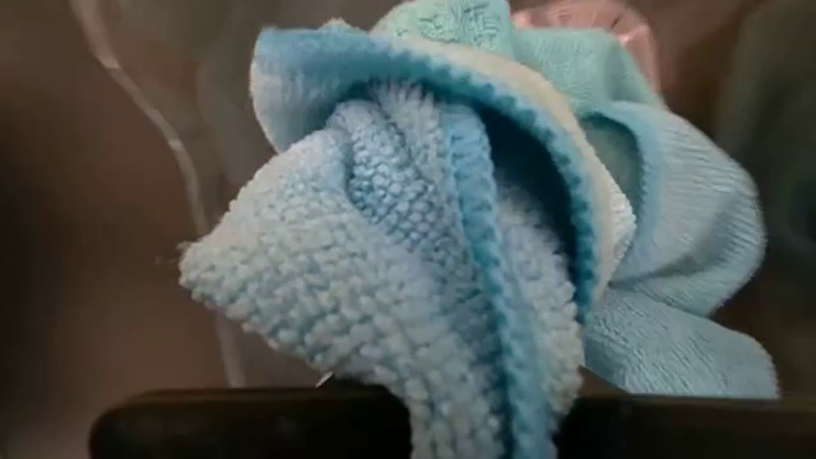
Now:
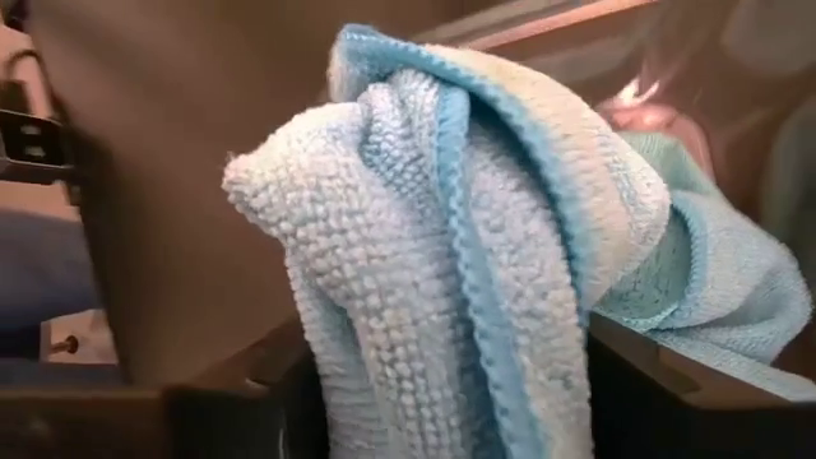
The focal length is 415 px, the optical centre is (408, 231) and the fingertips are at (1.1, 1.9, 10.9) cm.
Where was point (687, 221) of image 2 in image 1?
[636, 139]
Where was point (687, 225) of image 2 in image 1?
[636, 144]
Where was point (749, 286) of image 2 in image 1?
[702, 221]
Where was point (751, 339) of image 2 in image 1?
[699, 291]
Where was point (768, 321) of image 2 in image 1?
[718, 266]
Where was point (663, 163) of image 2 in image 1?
[604, 68]
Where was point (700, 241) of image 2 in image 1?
[652, 166]
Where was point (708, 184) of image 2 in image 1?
[654, 93]
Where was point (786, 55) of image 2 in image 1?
out of view
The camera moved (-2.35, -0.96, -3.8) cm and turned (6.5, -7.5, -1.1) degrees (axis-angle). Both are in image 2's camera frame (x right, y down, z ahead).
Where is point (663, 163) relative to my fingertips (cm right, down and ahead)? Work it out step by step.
In image 1: (604, 68)
Lens distortion: small
With the camera's turn undone = (604, 68) rotated by (-6.5, 7.5, 1.1) degrees = (669, 115)
Parallax in y = 115 - 163 = -48 px
Pixels from centre = 115 - 231 = -116 px
Depth = (focal length · move down - pixels from centre · move ahead) / parallax = (415 · (-0.96) - (-116) · (-3.8)) / (-48) = (-398.4 - 440.8) / (-48) = -839.2 / (-48) = 17.5 cm
Right of the camera ≈ 10.9 cm
Down from the camera ≈ -2.9 cm
Offset = (right, down, depth) - fingertips = (10.9, -2.9, 17.5) - (1.1, 1.9, 10.9) = (9.8, -4.8, 6.6) cm
Between the fingers? no
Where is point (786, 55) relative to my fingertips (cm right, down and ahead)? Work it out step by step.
In image 1: out of view, so can't triangulate
Estimated depth ≈ 19.4 cm
Right of the camera ≈ 17.9 cm
Down from the camera ≈ -8.3 cm
Offset = (right, down, depth) - fingertips = (17.9, -8.3, 19.4) - (1.1, 1.9, 10.9) = (16.8, -10.2, 8.5) cm
Between the fingers? no
